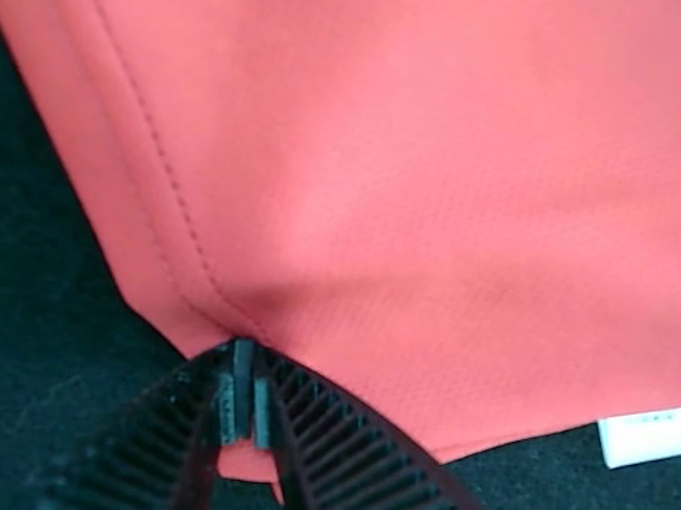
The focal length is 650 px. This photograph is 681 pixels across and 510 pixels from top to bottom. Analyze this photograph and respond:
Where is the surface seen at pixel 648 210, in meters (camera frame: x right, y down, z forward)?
(0.070, -0.010, 0.153)

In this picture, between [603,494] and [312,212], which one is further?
[603,494]

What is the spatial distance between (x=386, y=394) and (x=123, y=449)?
0.071 m

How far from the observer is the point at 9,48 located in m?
0.125

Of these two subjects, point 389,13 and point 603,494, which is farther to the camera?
point 603,494

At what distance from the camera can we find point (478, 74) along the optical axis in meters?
0.138

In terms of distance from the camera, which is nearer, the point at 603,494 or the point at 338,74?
the point at 338,74

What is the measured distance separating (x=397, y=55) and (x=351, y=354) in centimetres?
6.5

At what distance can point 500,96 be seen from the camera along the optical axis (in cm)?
14.0

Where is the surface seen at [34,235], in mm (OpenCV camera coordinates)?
(-67, -4, 141)

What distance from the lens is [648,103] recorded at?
0.147 metres

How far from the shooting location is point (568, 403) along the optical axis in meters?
0.161

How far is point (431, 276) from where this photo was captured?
14.5 cm

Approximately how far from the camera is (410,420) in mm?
153

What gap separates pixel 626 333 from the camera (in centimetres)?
15.9

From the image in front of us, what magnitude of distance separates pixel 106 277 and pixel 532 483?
0.415 feet

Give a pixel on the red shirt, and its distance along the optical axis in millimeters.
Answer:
(439, 186), 140 millimeters

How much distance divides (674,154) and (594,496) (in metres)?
0.097

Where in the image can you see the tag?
(645, 435)
